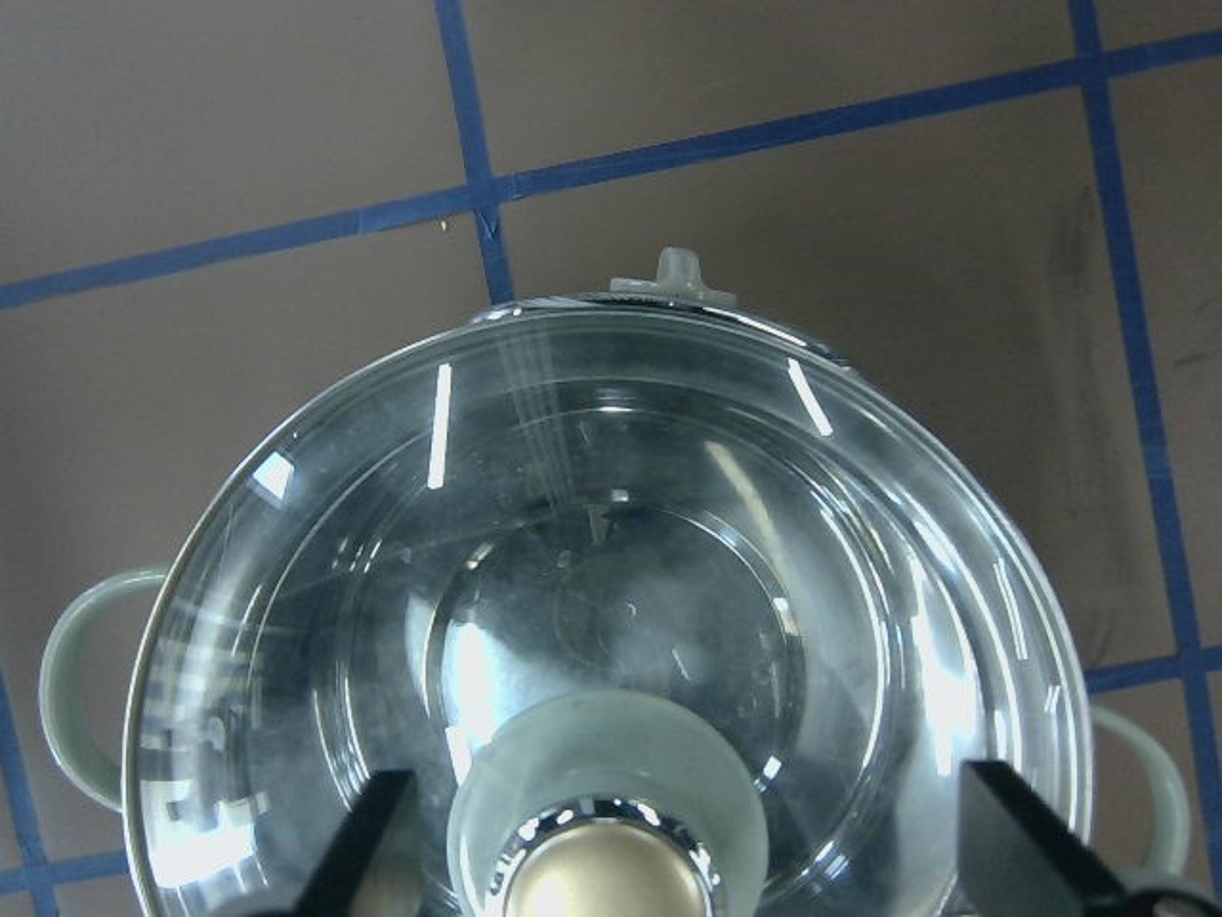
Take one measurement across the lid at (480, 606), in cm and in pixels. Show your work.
True size ~ 22.2 cm
Endpoints: (159, 606), (1056, 606)
Size in the image = 1056 - 159 = 897 px
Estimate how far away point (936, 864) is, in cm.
24.8
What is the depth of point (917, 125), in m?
0.34
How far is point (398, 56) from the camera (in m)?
0.35
